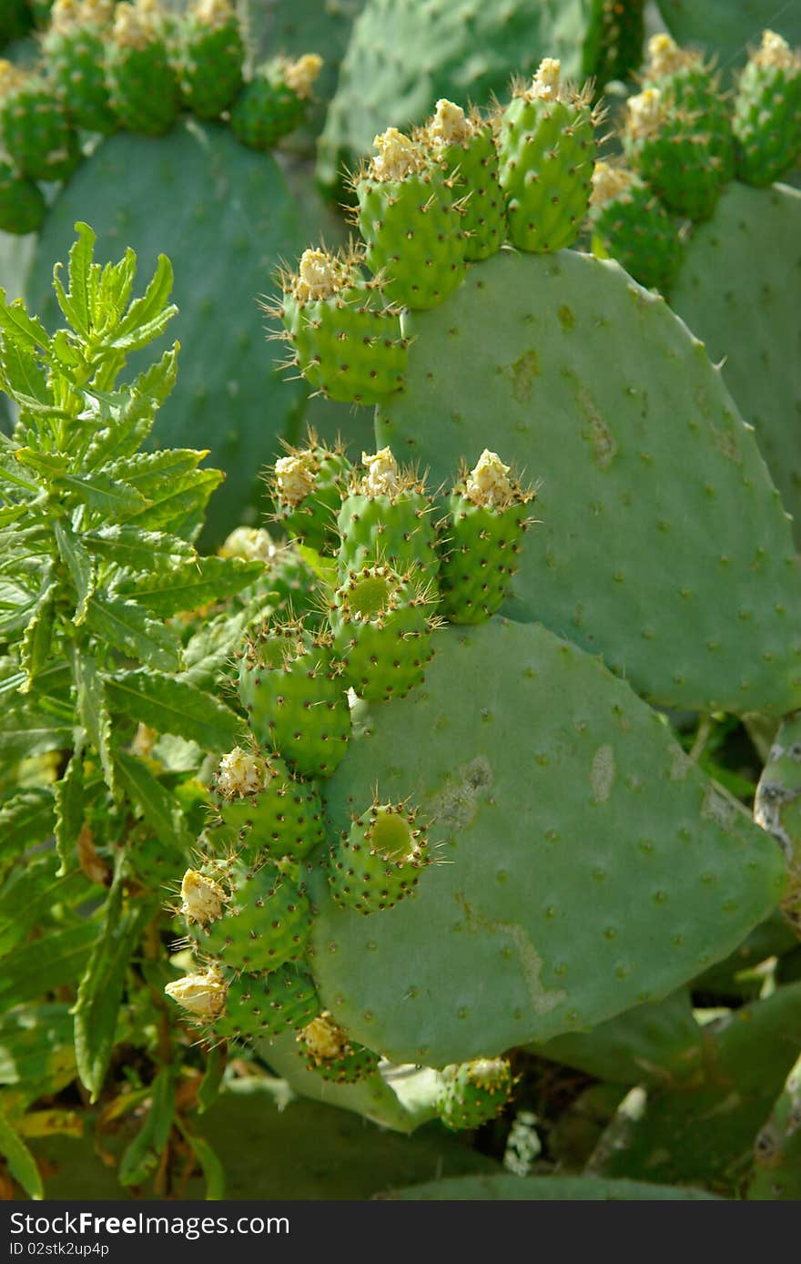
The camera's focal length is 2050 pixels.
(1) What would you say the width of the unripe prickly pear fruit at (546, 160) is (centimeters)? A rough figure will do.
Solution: That'd be about 4 centimeters.
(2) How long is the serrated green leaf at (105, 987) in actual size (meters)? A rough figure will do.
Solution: About 0.09 meters, I think.
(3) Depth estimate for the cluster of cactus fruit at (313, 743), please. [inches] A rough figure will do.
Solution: I'd estimate 27 inches.
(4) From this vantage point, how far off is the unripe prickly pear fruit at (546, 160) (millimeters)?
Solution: Close to 785 millimeters.
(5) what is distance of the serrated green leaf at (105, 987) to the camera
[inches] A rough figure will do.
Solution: Roughly 32 inches.
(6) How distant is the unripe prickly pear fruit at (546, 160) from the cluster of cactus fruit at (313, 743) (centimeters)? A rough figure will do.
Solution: I'd say 25 centimeters.
